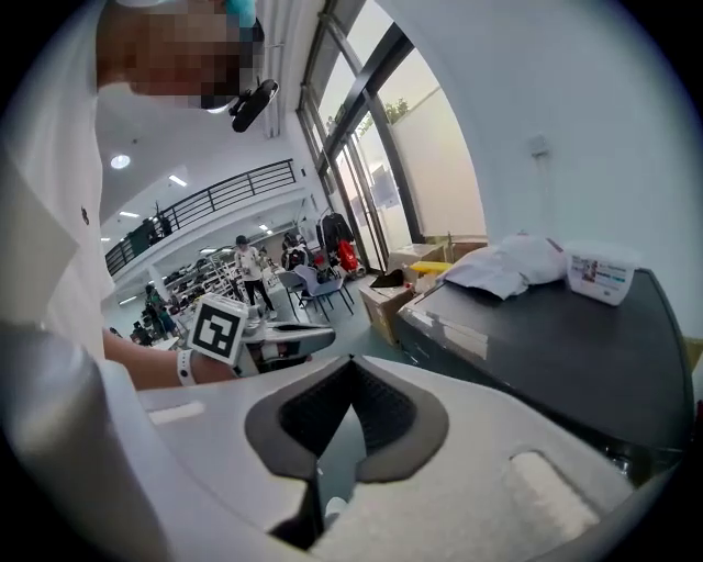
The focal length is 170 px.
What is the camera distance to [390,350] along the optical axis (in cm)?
133.6

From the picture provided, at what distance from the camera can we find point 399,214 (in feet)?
6.19

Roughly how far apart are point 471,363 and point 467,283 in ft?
0.73

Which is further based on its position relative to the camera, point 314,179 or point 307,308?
point 314,179

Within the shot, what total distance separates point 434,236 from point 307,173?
343.2 centimetres

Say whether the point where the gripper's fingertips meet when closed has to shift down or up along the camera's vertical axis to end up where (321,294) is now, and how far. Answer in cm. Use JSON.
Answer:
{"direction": "down", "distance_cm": 16.8}

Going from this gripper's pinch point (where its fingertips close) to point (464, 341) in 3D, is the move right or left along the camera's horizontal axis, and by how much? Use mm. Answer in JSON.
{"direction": "right", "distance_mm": 198}

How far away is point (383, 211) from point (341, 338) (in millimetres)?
1691

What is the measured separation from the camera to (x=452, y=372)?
0.24 m

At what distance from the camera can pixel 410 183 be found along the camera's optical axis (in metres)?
1.55

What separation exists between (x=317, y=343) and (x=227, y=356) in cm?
11.7

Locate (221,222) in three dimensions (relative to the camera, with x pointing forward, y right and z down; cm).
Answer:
(364.9, -350.6, -144.8)

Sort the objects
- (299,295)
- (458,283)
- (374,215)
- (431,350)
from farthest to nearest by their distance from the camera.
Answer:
(299,295), (374,215), (458,283), (431,350)

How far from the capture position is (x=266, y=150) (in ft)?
12.57

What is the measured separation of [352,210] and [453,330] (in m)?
2.98

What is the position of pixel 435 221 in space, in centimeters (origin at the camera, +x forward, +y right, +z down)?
(148.4, 80.9, -54.1)

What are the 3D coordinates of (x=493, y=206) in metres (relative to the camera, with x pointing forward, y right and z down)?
(0.692, 0.752, -0.372)

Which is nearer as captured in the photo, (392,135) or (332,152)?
(392,135)

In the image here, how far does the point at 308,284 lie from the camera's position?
206.2cm

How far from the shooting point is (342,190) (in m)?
2.87

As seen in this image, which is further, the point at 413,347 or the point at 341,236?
the point at 341,236

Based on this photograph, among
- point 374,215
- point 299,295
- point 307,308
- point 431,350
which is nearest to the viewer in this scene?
point 431,350

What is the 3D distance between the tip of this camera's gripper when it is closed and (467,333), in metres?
0.27

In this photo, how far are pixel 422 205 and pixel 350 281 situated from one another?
6.513ft

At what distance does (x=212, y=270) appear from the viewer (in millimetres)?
3832

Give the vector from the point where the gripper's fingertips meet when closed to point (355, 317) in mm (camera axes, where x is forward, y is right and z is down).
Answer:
(1895, 39, 455)

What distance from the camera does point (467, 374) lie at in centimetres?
20.8
